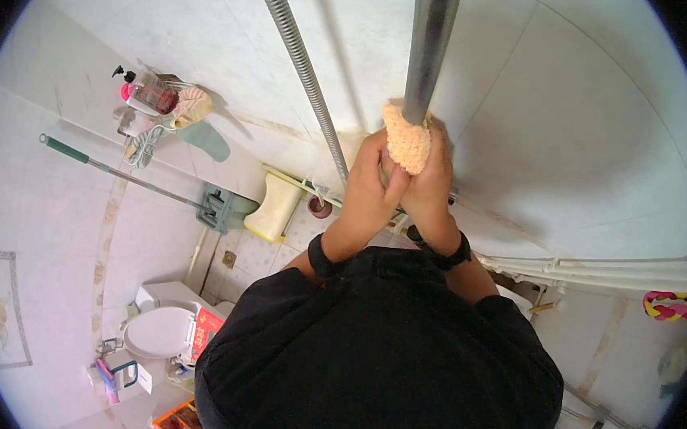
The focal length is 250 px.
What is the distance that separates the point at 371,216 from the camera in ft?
0.92

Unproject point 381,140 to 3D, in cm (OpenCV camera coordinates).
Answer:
(4.1, -8.1, 26.2)

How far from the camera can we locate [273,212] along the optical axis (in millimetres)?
1425

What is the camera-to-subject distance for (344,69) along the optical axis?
272mm

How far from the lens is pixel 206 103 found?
0.48m

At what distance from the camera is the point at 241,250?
1.63 m

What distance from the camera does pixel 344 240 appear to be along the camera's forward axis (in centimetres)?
31.0

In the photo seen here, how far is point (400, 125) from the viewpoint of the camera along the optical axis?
0.23 metres

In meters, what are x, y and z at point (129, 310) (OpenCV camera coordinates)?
(-1.230, 0.544, 0.944)

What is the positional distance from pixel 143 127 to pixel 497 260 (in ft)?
4.91

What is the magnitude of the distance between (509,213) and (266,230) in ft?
4.09

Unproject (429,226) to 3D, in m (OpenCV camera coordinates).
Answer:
(0.107, 0.015, 0.298)

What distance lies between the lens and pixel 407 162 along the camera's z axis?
0.822ft

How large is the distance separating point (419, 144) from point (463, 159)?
6.36 inches

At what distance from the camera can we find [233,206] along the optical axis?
1.30 m

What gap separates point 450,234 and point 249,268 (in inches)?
60.78
